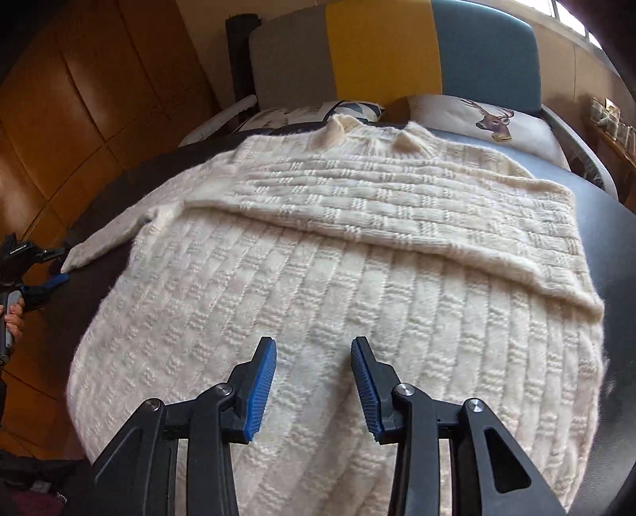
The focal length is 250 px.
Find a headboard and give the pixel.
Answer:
[378,48]

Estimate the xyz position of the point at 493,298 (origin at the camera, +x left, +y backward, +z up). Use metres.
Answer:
(-0.112, -0.122, -0.013)

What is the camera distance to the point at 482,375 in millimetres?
98

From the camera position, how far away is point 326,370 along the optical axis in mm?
121

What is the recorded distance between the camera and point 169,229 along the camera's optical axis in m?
0.23

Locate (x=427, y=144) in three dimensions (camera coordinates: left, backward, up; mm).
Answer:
(-129, -225, 149)

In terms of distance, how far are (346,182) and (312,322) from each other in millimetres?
129

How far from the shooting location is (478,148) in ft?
0.66

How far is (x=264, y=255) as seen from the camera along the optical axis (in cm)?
17.8

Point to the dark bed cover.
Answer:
(620, 246)

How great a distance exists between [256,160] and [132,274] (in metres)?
0.20

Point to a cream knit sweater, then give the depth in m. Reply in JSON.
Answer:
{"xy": [318, 278], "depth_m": 0.156}

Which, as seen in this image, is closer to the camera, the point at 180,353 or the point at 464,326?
the point at 464,326

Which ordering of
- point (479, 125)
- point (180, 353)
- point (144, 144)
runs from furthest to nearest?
point (144, 144) > point (479, 125) > point (180, 353)

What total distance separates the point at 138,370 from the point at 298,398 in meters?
0.12

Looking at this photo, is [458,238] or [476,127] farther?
[476,127]

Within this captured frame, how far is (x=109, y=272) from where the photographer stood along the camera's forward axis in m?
0.26

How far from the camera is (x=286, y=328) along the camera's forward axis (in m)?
0.14

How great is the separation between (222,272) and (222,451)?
0.461 ft

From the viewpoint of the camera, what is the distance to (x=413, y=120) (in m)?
0.55
